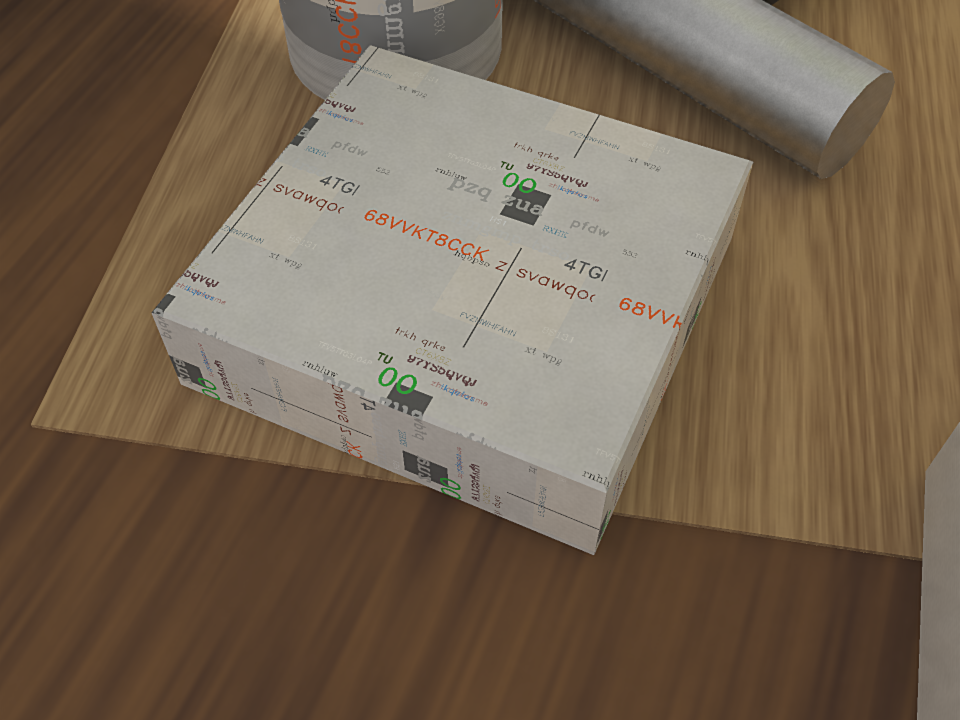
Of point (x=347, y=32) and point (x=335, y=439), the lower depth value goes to point (x=335, y=439).
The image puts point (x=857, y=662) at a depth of 18.0 cm.
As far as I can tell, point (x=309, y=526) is 19.5 cm from the camera.
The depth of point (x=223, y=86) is 26.5 cm.
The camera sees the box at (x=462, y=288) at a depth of 19.5 cm.
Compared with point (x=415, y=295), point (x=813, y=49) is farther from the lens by 3.8 cm.
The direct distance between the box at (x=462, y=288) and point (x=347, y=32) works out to 8.1 cm.
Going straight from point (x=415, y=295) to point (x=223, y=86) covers 10.5 cm.
